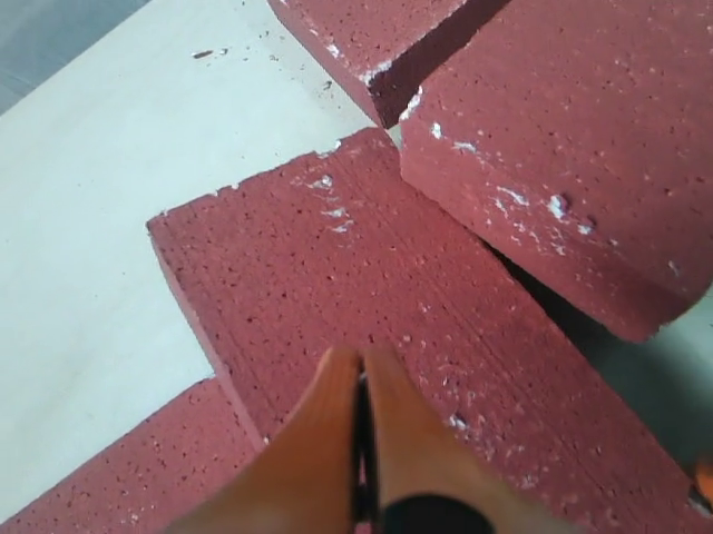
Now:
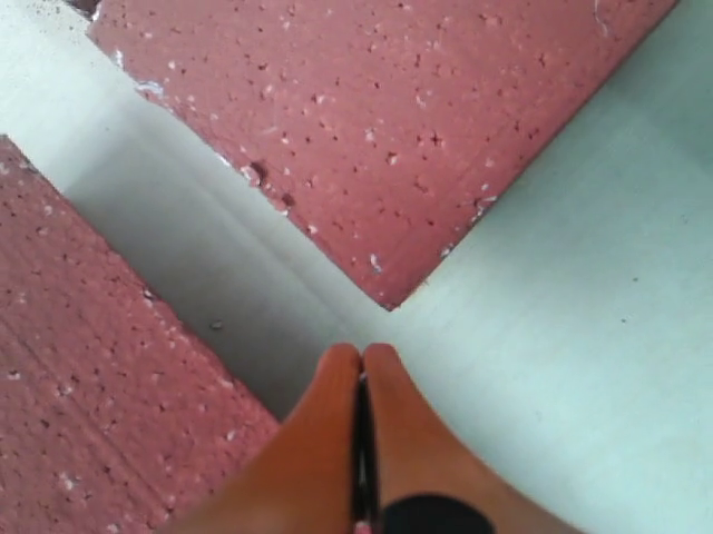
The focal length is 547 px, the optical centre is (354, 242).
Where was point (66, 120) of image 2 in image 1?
hidden
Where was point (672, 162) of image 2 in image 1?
out of view
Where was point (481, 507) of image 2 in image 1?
on the gripper
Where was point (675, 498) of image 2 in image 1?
out of view
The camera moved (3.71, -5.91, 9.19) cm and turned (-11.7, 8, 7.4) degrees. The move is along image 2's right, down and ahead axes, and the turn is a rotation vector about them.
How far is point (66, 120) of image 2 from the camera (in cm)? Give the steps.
In image 1: hidden, so can't triangulate
Estimated depth ≈ 19.8 cm
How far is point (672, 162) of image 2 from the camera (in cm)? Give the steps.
In image 1: out of view, so can't triangulate
Estimated depth ≈ 17.3 cm
